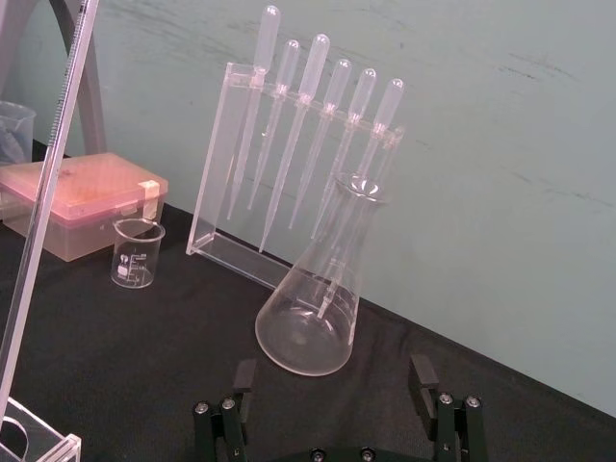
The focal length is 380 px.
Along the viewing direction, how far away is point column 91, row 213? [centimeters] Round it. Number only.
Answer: 32
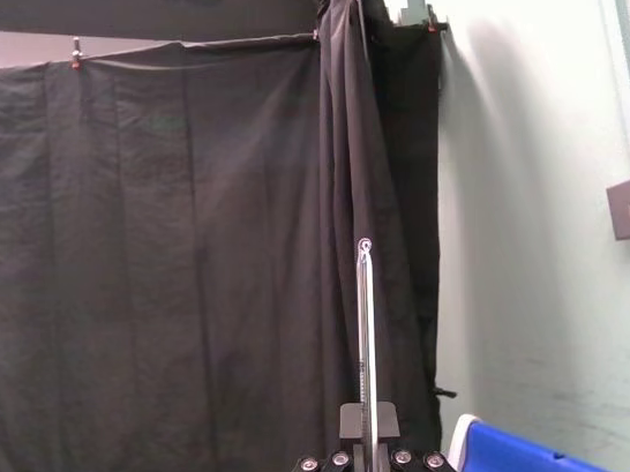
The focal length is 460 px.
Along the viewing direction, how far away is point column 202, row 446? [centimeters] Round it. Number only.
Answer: 111
